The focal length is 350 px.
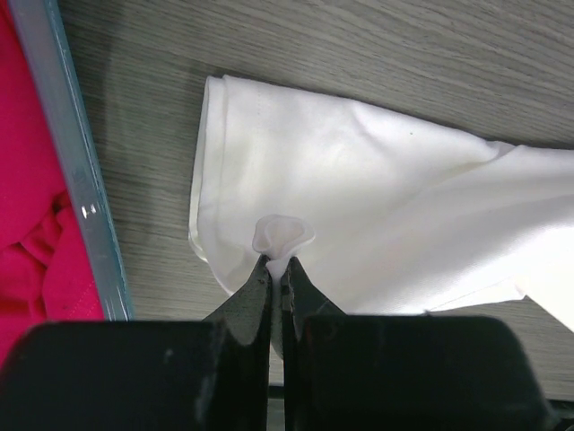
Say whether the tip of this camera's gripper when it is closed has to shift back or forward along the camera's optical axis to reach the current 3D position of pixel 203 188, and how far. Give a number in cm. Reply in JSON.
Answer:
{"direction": "forward", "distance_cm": 4.5}

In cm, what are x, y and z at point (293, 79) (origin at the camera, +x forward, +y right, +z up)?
(17.6, 0.3, 6.9)

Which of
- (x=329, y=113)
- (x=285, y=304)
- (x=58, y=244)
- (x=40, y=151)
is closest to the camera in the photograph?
(x=285, y=304)

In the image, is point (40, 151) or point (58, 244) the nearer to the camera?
point (40, 151)

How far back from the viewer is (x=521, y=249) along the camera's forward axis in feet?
0.77

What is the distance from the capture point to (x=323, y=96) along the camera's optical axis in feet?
0.60

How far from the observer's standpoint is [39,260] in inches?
6.91

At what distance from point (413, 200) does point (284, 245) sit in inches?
4.67

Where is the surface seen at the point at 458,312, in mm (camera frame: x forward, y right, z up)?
(291, 142, -79)

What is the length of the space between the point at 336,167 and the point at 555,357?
1.080 ft

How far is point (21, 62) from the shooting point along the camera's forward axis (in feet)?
0.40

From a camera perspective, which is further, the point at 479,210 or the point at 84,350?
the point at 479,210

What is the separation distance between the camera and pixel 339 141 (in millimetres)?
196

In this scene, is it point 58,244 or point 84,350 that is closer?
point 84,350

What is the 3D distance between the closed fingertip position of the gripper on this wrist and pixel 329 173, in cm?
7.7

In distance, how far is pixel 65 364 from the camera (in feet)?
0.10

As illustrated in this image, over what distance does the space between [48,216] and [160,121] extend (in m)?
0.07

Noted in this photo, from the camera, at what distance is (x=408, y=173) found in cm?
21.4

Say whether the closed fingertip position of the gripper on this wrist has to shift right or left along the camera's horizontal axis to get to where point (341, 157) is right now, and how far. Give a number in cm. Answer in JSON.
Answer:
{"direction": "right", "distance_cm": 3.4}

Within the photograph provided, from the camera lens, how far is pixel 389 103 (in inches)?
7.51

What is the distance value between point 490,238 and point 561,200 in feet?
0.17

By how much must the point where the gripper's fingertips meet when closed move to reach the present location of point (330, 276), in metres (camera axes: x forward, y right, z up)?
(0.092, 0.033, -0.022)

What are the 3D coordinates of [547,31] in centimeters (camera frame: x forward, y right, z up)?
(18.4, 13.7, 9.8)

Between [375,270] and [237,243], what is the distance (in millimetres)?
98

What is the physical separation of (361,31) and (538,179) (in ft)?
0.50

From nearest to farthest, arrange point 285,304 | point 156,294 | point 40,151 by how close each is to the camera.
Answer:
point 285,304 < point 40,151 < point 156,294

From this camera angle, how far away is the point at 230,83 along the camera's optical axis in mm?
172
